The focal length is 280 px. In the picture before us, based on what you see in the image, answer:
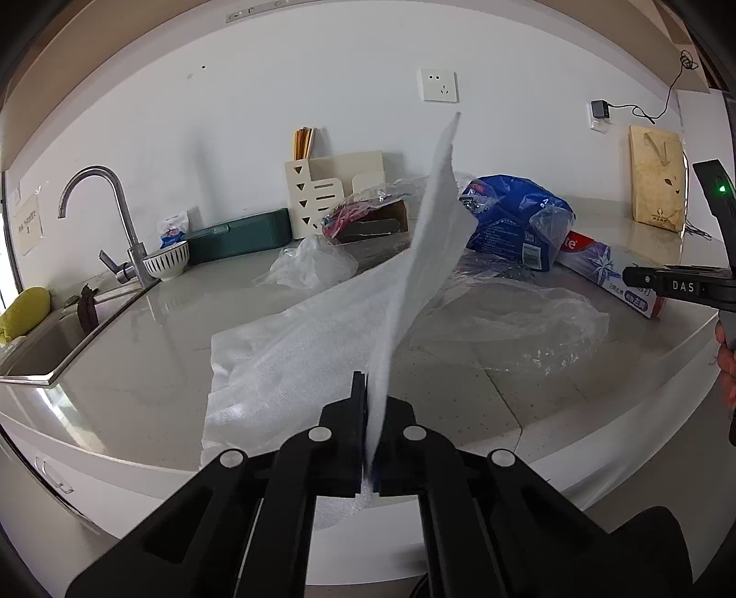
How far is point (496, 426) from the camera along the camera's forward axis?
0.121m

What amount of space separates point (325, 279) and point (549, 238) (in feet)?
0.750

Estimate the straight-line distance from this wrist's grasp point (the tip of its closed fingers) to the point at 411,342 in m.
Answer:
0.075

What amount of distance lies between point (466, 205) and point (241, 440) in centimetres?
32.1

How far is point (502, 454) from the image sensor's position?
0.215 ft

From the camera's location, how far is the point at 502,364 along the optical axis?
16.0cm

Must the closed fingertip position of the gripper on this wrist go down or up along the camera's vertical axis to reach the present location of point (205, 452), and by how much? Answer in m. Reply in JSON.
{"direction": "down", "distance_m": 0.045}

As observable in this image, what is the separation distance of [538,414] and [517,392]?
0.019 meters

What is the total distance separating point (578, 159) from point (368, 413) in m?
0.945

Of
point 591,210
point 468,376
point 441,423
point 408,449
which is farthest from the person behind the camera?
point 591,210

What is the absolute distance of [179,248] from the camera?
0.469m

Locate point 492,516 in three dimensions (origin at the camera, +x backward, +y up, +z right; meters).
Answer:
(-0.051, -0.052, 0.031)

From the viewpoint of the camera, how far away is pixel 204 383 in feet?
0.591

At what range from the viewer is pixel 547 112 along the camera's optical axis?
1.744 ft

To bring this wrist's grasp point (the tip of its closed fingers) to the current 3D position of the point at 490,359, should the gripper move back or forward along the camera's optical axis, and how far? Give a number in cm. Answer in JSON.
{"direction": "forward", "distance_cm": 3.5}

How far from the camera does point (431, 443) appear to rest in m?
0.074

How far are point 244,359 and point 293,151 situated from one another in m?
0.537

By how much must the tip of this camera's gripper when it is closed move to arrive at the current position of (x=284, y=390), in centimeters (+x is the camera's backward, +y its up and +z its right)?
(-2.1, -1.3, -4.7)

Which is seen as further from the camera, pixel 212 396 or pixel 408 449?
pixel 212 396

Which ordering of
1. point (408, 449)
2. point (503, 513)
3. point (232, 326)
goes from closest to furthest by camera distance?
point (503, 513), point (408, 449), point (232, 326)

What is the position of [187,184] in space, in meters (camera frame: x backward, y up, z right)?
(-0.547, 0.298, -0.442)

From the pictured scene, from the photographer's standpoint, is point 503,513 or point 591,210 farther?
point 591,210

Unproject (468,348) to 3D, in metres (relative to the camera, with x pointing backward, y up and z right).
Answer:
(-0.180, -0.029, 0.067)

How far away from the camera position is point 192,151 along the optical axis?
0.513 meters

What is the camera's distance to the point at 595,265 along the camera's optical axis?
0.733 ft

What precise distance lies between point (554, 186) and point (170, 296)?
95.3 centimetres

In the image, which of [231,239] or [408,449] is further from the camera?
[231,239]
